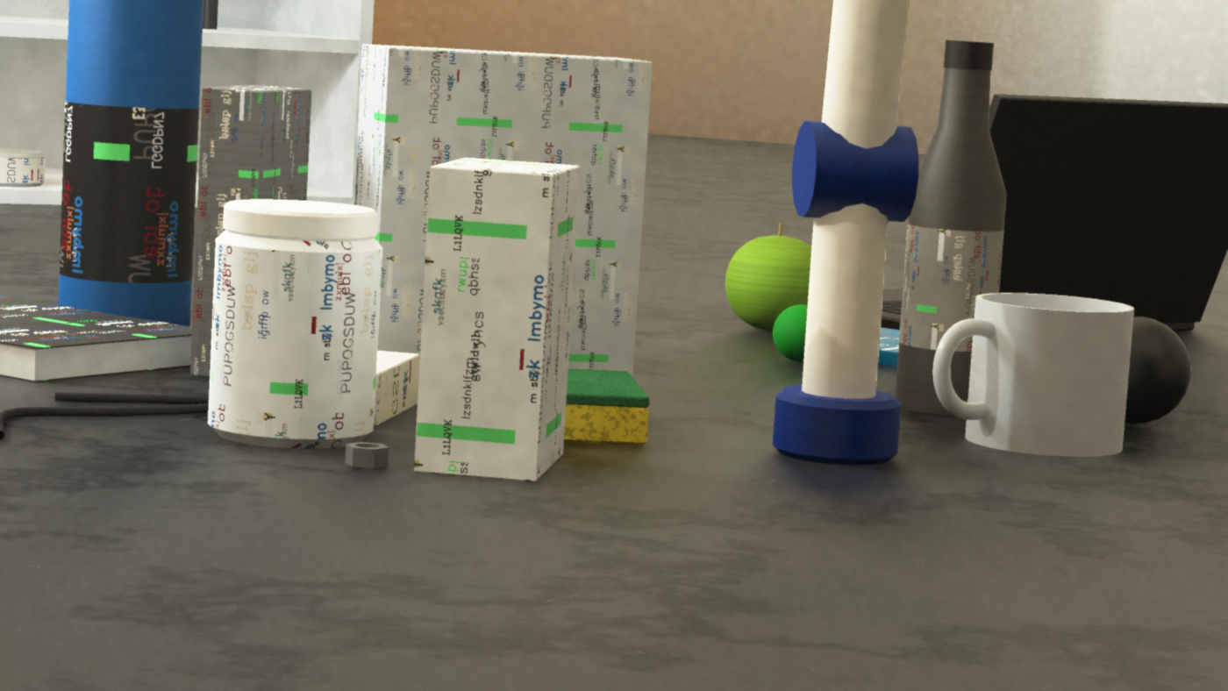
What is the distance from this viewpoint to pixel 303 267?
1.444m

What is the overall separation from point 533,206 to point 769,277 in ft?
2.369

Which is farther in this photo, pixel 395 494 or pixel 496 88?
pixel 496 88

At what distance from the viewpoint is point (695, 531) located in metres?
1.297

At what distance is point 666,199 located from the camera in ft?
11.461

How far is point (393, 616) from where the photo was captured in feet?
3.557

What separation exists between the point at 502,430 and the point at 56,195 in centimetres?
156.9

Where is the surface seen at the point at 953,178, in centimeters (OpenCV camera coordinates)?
(21.0, -10.3, 172.0)

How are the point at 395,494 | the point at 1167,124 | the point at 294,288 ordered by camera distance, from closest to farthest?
the point at 395,494
the point at 294,288
the point at 1167,124

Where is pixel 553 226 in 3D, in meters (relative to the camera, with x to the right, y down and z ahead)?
(-0.031, -0.060, 1.396)

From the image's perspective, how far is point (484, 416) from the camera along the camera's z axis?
140.3 cm

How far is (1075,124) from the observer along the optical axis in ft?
6.948

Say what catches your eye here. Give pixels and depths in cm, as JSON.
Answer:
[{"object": "laptop", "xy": [1110, 203], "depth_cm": 218.3}, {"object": "bottle", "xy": [951, 230], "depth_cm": 172.0}]

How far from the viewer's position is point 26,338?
1669 mm

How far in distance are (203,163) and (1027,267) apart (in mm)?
747

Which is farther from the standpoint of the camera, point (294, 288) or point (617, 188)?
point (617, 188)

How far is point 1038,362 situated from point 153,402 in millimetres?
504

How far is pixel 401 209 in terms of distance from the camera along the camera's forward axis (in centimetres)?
166.3
